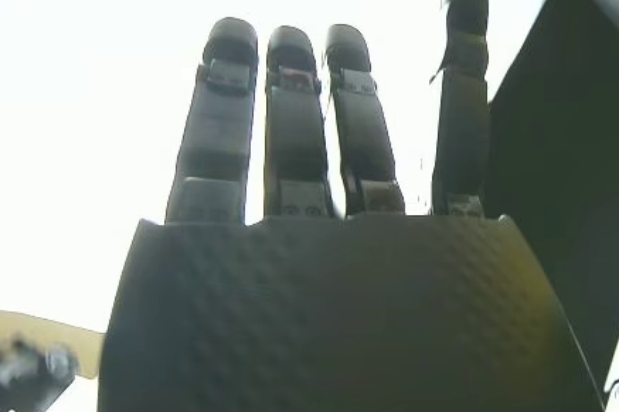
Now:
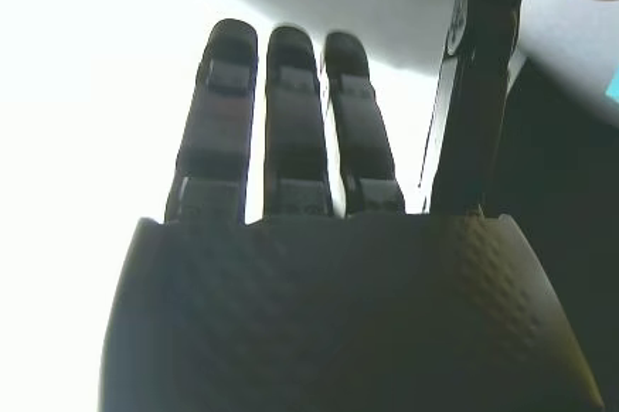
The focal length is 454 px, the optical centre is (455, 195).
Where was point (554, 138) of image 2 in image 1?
[591, 55]
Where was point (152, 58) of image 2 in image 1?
out of view
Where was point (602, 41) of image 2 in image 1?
out of view
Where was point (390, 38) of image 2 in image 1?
out of view
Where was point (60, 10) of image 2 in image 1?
out of view
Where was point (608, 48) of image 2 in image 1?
out of view
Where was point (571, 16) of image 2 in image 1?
out of view
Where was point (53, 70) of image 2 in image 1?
out of view
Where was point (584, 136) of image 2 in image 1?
out of view
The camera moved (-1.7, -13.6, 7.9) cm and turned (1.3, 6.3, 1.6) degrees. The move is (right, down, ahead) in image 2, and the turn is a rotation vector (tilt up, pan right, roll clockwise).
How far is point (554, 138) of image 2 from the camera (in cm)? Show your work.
Match in image 1: (591, 55)
Lens distortion: small
Corrected for the turn = (591, 55) rotated by (-1.3, -6.3, -1.6) degrees = (534, 67)
Disparity in y = 67 - 138 = -71 px
Pixels from centre = 67 - 195 = -128 px
Depth = (focal length * move down - pixels from centre * move ahead) / disparity = (454 * (-13.6) - (-128) * 7.9) / (-71) = (-6174.4 - (-1011.2)) / (-71) = -5163.2 / (-71) = 72.7 cm
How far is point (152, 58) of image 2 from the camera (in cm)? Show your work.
Match in image 1: out of view, so can't triangulate
Depth by eye: about 29.4 cm
